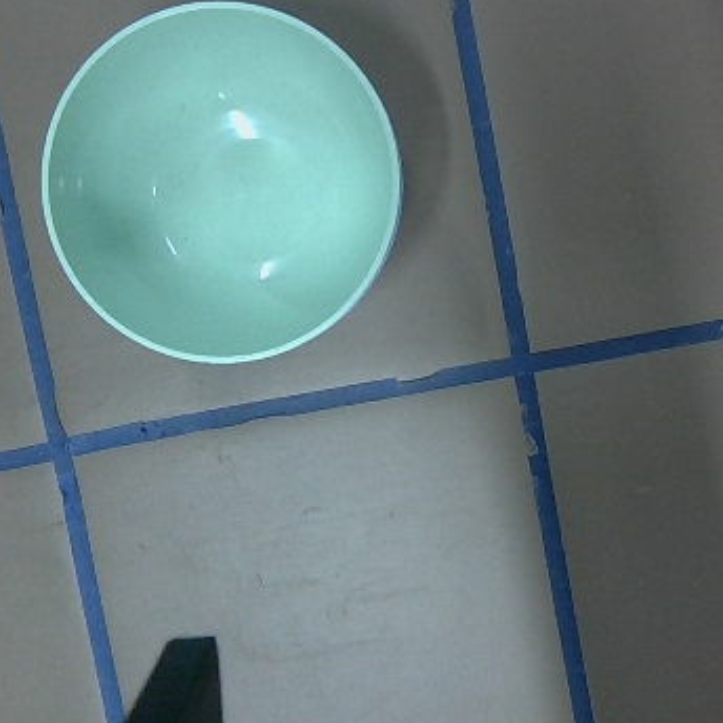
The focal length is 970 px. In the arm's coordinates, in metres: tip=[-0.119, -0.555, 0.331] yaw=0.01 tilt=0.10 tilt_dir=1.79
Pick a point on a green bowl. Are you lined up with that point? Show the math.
Green bowl: at (221, 169)
Going straight down, the gripper lands at: (471, 411)
Gap right in the picture ≈ -0.119 m
Gap up in the picture ≈ 0.123 m
Picture right, in the arm's axes = (cos(yaw), sin(yaw)) = (cos(0.01), sin(0.01)) = (1.000, 0.010)
Picture up, in the arm's axes = (-sin(yaw), cos(yaw)) = (-0.010, 1.000)
Move = gap right · picture right + gap up · picture up = -0.119 · (1.000, 0.010) + 0.123 · (-0.010, 1.000) = (-0.120, 0.122) m
New position = tip + move = (-0.119, -0.555) + (-0.120, 0.122) = (-0.239, -0.433) m
Distance to move = √((-0.120)² + 0.122²) = 0.171 m
Lined up (within 0.02 m)? 0.171 ≥ 0.02, so no
